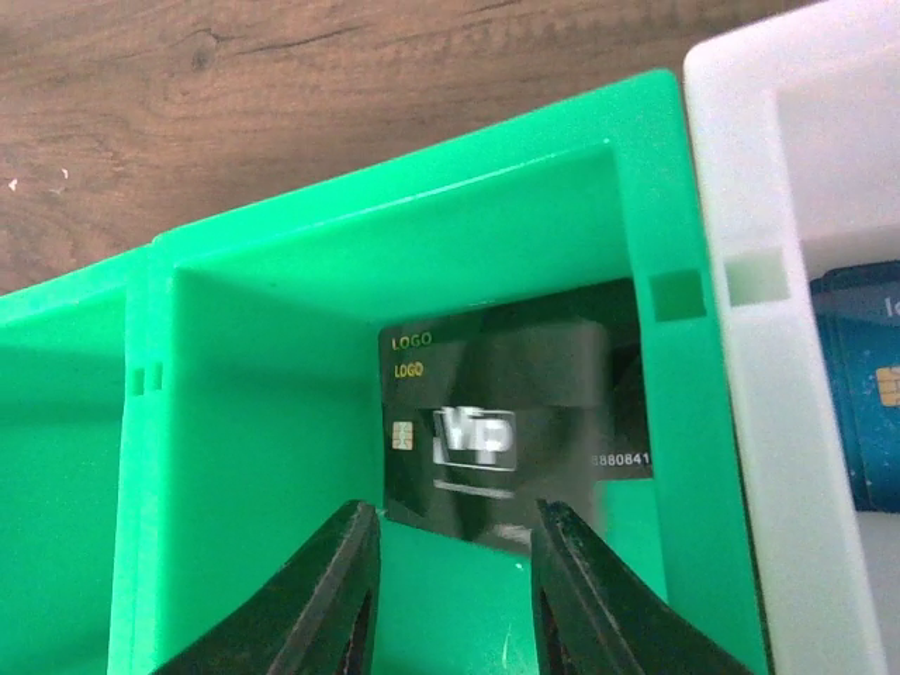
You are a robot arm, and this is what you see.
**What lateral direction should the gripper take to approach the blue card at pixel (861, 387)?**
right

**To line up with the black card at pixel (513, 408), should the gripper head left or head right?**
right

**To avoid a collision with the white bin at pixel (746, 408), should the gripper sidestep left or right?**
left

